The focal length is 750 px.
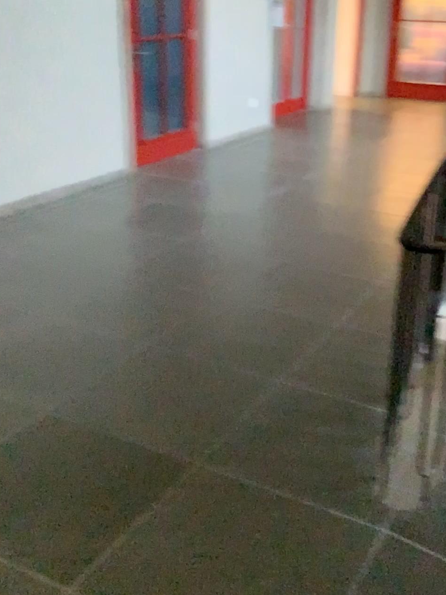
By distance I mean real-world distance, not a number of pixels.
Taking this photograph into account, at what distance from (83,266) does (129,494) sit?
6.94 feet

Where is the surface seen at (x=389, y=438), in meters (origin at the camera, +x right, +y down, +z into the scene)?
(0.61, 0.52, 2.76)

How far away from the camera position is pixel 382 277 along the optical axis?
4.34 metres

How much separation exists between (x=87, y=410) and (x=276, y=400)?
0.76m

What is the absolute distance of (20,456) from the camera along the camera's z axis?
8.95 ft

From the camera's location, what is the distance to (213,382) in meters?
3.23

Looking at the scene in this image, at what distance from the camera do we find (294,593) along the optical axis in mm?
2131

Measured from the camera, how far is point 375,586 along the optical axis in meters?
2.15

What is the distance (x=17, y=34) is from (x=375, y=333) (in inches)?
123

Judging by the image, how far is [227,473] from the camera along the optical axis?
2646 millimetres

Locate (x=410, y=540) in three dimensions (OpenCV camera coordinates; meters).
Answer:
(0.58, 0.75, 2.32)

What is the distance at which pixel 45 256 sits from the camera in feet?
14.9

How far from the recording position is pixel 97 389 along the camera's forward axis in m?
3.16

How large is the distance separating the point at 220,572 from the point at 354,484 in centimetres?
61

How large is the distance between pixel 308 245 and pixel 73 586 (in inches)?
120

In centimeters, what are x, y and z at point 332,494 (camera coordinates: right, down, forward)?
(37, 66, 253)

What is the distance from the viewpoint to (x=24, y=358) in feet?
11.2
